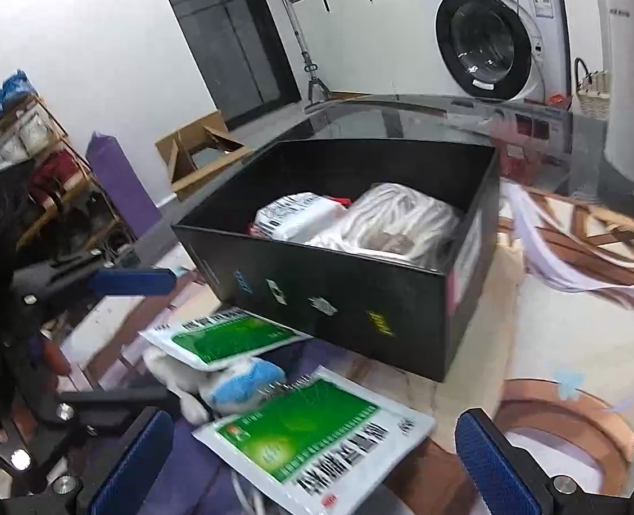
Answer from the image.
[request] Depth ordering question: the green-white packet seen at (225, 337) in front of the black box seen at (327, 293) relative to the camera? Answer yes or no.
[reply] no
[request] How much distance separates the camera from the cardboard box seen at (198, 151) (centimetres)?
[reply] roughly 140.0 cm
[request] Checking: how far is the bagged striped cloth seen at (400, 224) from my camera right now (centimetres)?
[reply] roughly 19.0 cm
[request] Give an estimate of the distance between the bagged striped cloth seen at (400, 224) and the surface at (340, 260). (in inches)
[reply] roughly 2.6 in
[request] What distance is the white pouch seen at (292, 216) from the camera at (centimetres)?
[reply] roughly 22.3 cm
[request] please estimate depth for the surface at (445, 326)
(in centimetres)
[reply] roughly 13.4 cm
